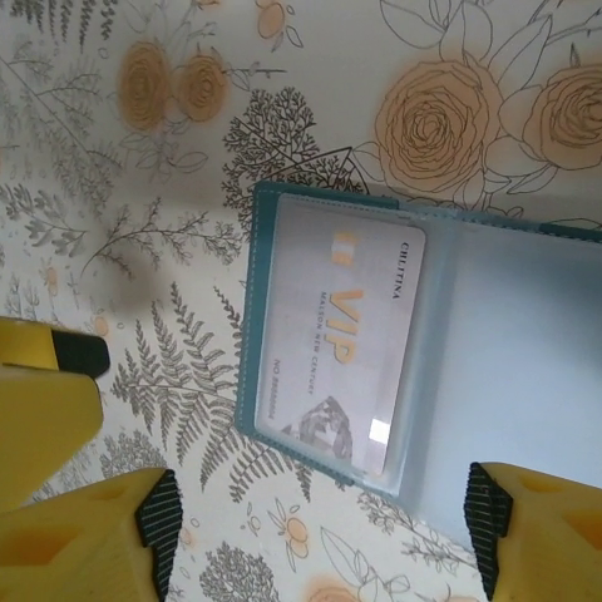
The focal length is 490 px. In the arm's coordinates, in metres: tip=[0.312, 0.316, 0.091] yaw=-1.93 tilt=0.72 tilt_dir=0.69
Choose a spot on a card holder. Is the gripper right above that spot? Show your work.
Card holder: at (557, 344)
Where the gripper would land: (454, 400)
Offset right in the picture ≈ 0.028 m
Offset up in the picture ≈ 0.019 m
Picture right, in the arm's axes = (cos(yaw), sin(yaw)) = (cos(-1.93), sin(-1.93)) = (-0.352, -0.936)
Picture up, in the arm's axes = (-sin(yaw), cos(yaw)) = (0.936, -0.352)
Move = offset right × picture right + offset up × picture up = 0.028 × (-0.352, -0.936) + 0.019 × (0.936, -0.352) = (0.008, -0.033) m
Goal = tip + move = (0.312, 0.316) + (0.008, -0.033) = (0.320, 0.283) m
Distance to move = √(0.008² + (-0.033)²) = 0.034 m
Lined up (within 0.02 m)? 0.034 ≥ 0.02, so no
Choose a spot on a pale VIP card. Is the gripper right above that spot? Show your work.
Pale VIP card: at (345, 270)
Where the gripper would land: (454, 400)
Offset right in the picture ≈ -0.037 m
Offset up in the picture ≈ 0.037 m
Picture right, in the arm's axes = (cos(yaw), sin(yaw)) = (cos(-1.93), sin(-1.93)) = (-0.352, -0.936)
Picture up, in the arm's axes = (-sin(yaw), cos(yaw)) = (0.936, -0.352)
Move = offset right × picture right + offset up × picture up = -0.037 × (-0.352, -0.936) + 0.037 × (0.936, -0.352) = (0.048, 0.022) m
Goal = tip + move = (0.312, 0.316) + (0.048, 0.022) = (0.360, 0.338) m
Distance to move = √(0.048² + 0.022²) = 0.053 m
Lined up (within 0.02 m)? 0.053 ≥ 0.02, so no
